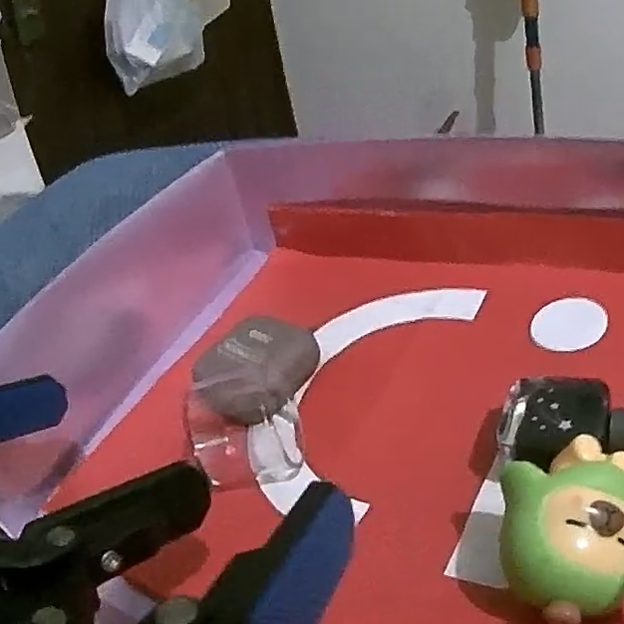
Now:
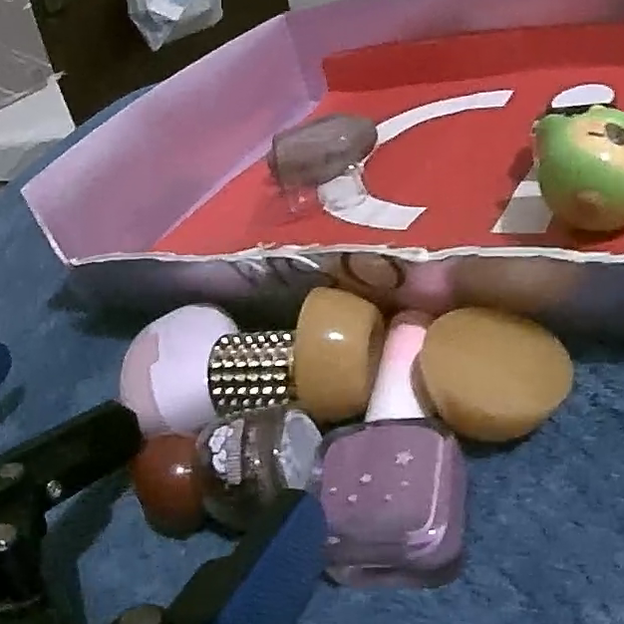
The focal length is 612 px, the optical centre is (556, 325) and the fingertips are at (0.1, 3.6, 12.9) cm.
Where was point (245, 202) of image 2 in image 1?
[174, 417]
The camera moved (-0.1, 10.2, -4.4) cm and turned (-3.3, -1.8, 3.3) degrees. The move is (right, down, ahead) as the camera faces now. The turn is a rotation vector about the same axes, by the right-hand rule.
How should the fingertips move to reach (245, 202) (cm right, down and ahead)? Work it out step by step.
In image 1: (174, 417)
Lens distortion: too large to triangulate
Depth ≈ 27.4 cm
Right of the camera ≈ -15.6 cm
Down from the camera ≈ -6.2 cm
Offset = (right, down, depth) - fingertips = (-15.6, -6.2, 27.4) - (0.1, 3.6, 12.9) = (-15.7, -9.8, 14.5) cm
Between the fingers? no
